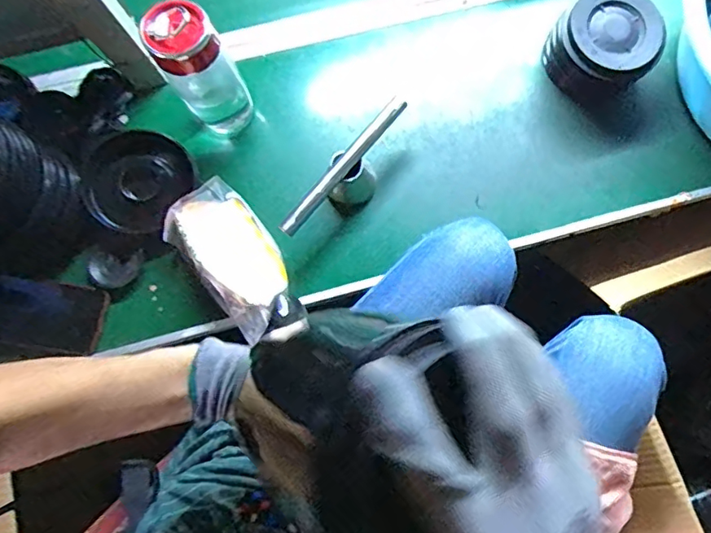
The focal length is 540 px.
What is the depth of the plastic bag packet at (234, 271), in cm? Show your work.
Edge pixels: (184, 195), (284, 317)
Actual size across the view ≈ 17.5 cm
Apparent size = sqrt((284 - 184)^2 + (317 - 195)^2) = 158 px
Depth = focal length * actual size / apparent size = 540 * 17.5 / 158 = 59.8 cm
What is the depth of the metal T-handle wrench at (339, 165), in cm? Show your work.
Edge pixels: (403, 98), (283, 233)
Actual size across the view ≈ 20.7 cm
Apparent size = sqrt((403 - 283)^2 + (233 - 98)^2) = 181 px
Depth = focal length * actual size / apparent size = 540 * 20.7 / 181 = 61.8 cm
